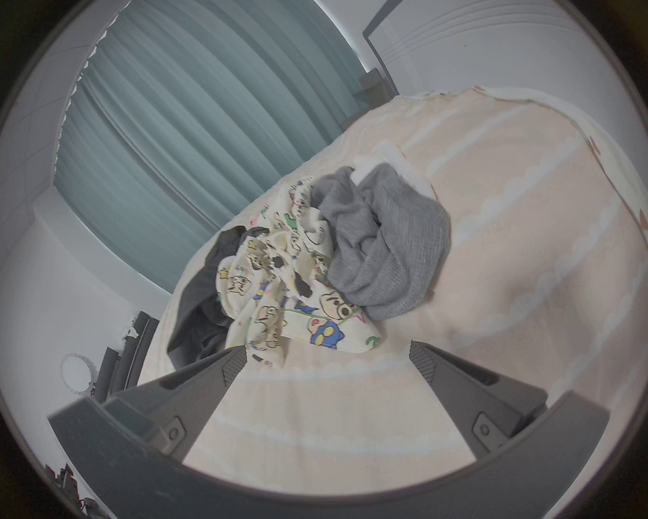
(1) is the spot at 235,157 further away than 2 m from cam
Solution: No
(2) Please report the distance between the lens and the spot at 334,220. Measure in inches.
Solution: 8.5 in
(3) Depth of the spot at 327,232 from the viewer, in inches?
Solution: 8.4 in
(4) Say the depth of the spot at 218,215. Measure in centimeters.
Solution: 140.1 cm
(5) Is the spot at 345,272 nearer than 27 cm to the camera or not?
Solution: Yes
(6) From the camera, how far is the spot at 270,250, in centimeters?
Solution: 32.4 cm
